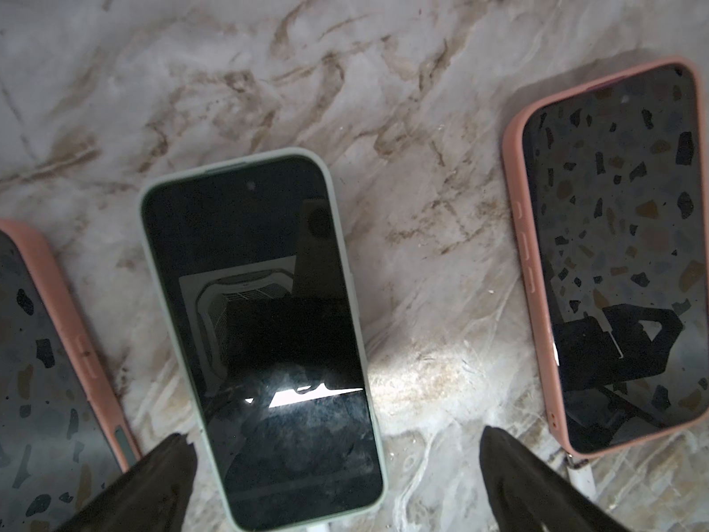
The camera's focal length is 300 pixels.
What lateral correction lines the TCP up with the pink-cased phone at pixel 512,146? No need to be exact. The sideways correction needed to align the end effector with the pink-cased phone at pixel 512,146 is 7 centimetres to the right.
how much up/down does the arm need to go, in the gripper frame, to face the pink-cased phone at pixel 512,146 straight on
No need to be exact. The up/down offset of the pink-cased phone at pixel 512,146 from the tool axis, in the gripper's own frame, is 8 centimetres up.
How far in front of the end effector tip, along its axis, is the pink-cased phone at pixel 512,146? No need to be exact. Depth-wise, along the approach, the pink-cased phone at pixel 512,146 lies in front of the fingers by 6 centimetres.
